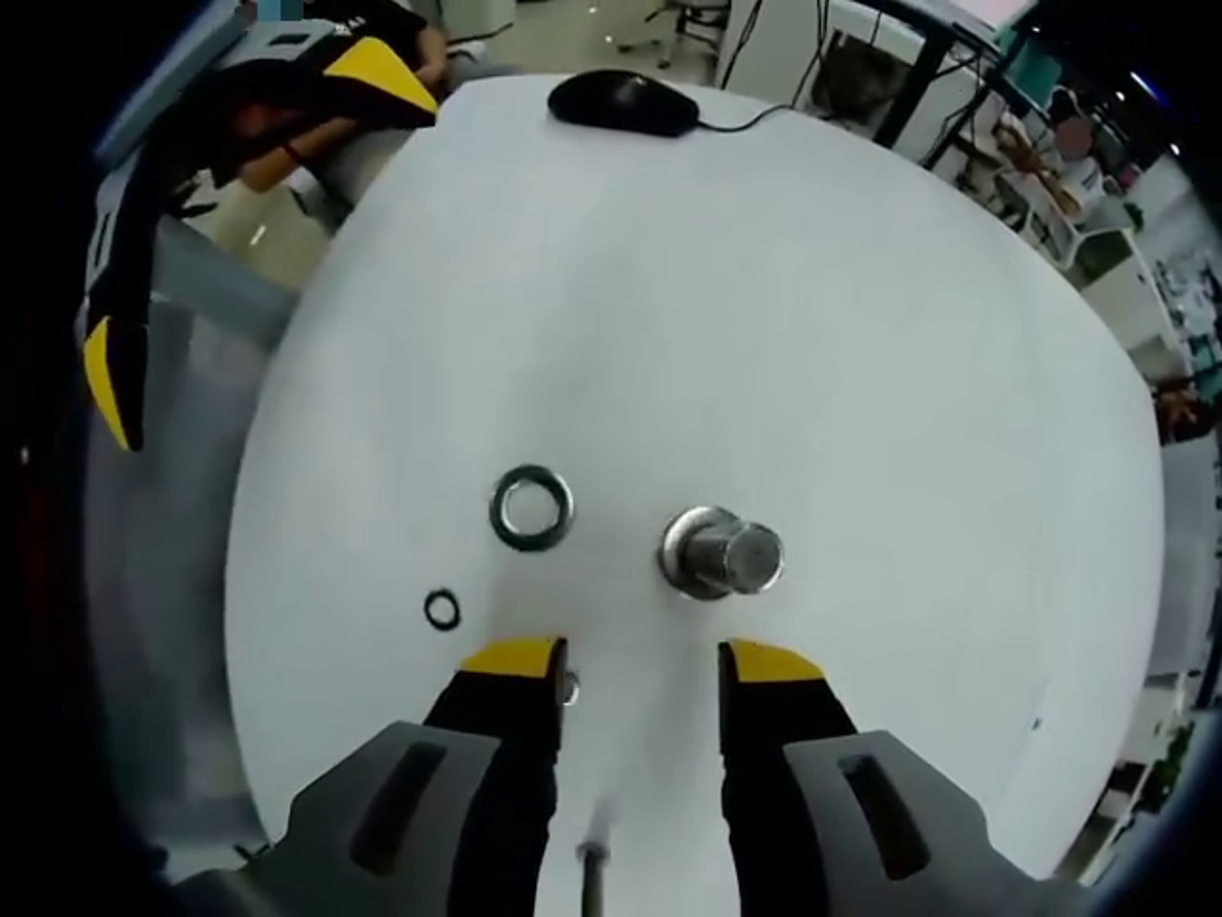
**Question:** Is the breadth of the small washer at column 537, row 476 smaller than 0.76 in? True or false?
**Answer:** false

